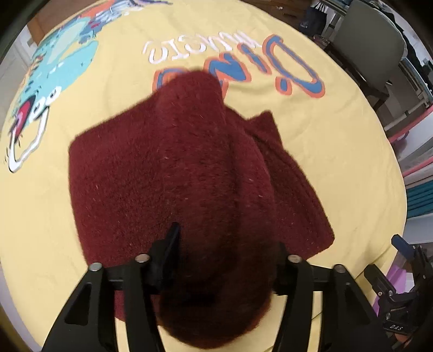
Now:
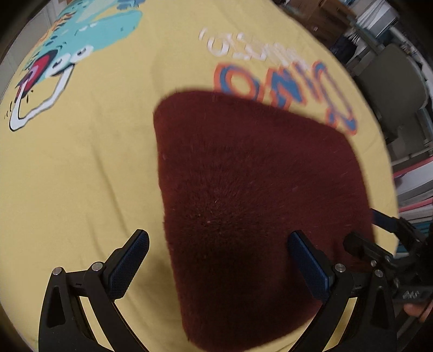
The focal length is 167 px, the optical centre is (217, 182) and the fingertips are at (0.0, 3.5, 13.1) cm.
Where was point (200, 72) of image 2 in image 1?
[140, 85]
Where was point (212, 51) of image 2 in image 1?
[153, 61]
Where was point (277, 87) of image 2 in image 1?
[215, 72]
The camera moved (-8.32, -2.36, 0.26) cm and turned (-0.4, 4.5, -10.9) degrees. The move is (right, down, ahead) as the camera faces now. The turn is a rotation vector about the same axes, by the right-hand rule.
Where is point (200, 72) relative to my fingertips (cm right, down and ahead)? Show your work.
Same point in image 1: (140, 85)
Lens distortion: too large to triangulate
Estimated depth ≈ 19.9 cm
Right of the camera ≈ -2.4 cm
Down from the camera ≈ -15.7 cm
Offset = (right, down, depth) - fingertips = (-2.4, -15.7, 19.9) - (0.0, 3.5, 13.1) = (-2.4, -19.2, 6.8) cm
Between the fingers? no
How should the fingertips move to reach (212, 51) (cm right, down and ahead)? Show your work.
Same point in image 1: (153, 61)
Lens distortion: too large to triangulate
Estimated depth ≈ 21.5 cm
Right of the camera ≈ -0.9 cm
Down from the camera ≈ -22.0 cm
Offset = (right, down, depth) - fingertips = (-0.9, -22.0, 21.5) - (0.0, 3.5, 13.1) = (-0.9, -25.5, 8.4) cm
Between the fingers? no
